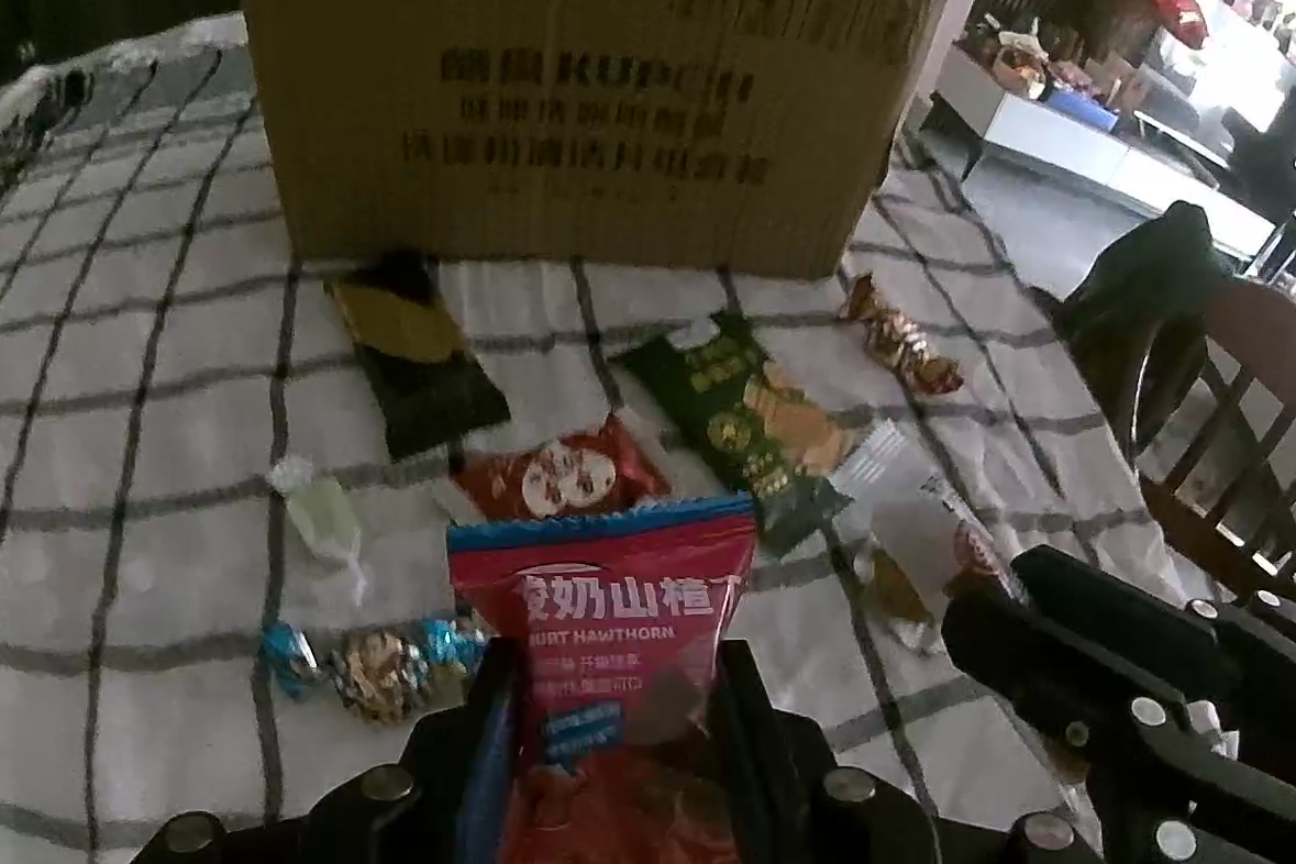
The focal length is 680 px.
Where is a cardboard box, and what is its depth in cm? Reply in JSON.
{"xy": [511, 55], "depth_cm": 18.0}
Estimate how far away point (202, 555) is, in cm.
17.6
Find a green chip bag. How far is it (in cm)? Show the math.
Location: (767, 442)
Opposite edges: (681, 331), (828, 517)
Size in the image = √((828 − 681)² + (517 − 331)²) = 237 px
True size ≈ 8.1 cm
Distance = focal length × true size ÷ size in the image = 680 × 8.1 ÷ 237 = 23.2 cm
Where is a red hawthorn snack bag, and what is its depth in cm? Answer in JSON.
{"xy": [621, 606], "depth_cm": 11.1}
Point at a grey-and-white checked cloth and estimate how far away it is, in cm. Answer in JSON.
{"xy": [47, 552], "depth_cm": 16.7}
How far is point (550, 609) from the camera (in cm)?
10.9
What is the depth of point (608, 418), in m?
0.208
